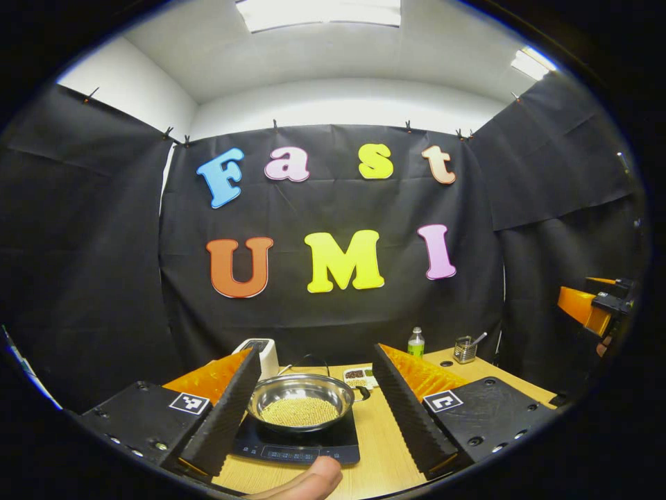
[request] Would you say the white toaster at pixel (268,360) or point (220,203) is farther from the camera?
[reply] Point (220,203)
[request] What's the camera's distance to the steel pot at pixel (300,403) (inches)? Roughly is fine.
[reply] 18 inches
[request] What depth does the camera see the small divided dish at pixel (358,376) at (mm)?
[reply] 673 millimetres
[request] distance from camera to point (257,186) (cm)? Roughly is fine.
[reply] 103 centimetres
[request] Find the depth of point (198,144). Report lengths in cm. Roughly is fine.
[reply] 106 centimetres
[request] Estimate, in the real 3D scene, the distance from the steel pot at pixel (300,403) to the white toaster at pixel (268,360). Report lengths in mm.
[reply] 230 millimetres
